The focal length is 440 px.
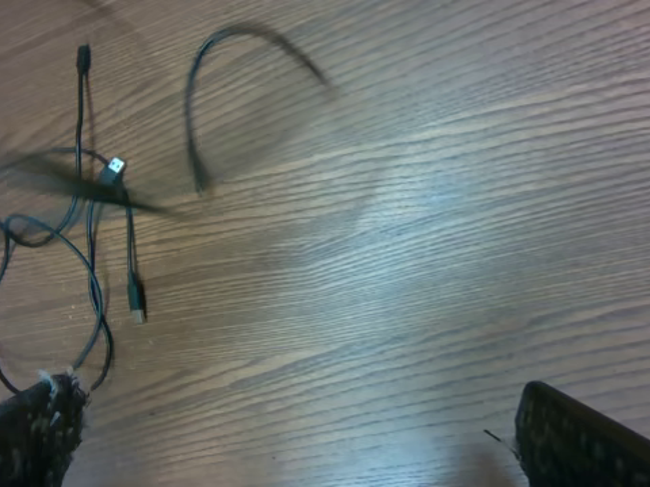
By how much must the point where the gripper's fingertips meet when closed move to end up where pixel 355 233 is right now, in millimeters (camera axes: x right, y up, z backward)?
(30, 43, -277)

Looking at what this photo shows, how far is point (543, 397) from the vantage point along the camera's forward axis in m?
0.088

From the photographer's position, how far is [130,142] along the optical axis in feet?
1.404

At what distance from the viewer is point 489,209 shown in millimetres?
348

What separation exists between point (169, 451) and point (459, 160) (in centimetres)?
37.0

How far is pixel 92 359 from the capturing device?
1.417ft

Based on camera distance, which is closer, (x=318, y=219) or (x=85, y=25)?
(x=318, y=219)

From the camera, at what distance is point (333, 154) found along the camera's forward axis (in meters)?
0.378

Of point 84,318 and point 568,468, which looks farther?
point 84,318

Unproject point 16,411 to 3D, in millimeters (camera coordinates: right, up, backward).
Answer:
(-53, -29, -73)

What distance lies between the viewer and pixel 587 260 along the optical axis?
331mm

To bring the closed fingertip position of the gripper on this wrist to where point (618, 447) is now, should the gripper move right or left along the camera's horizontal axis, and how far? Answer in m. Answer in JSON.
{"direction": "right", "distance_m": 0.049}

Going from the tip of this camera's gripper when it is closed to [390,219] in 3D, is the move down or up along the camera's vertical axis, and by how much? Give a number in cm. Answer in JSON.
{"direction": "up", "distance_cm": 5.4}

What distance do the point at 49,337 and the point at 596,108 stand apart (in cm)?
54.1

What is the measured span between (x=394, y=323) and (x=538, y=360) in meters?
0.109

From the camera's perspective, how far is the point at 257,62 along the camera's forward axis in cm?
39.8

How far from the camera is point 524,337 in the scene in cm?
34.0

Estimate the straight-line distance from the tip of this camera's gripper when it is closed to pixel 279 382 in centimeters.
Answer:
30.5

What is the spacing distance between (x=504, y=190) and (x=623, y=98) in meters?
0.105

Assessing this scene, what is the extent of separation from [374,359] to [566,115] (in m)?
0.241

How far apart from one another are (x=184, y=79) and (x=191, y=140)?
61 millimetres

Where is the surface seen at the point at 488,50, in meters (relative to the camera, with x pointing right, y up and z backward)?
(0.129, 0.153, -0.351)

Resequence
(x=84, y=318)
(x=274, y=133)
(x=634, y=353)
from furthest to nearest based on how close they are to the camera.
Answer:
1. (x=84, y=318)
2. (x=274, y=133)
3. (x=634, y=353)

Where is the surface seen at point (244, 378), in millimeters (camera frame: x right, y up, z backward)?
(-73, -121, -393)

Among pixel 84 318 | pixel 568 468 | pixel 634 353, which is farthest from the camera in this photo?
pixel 84 318

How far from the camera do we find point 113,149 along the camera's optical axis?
43.3cm
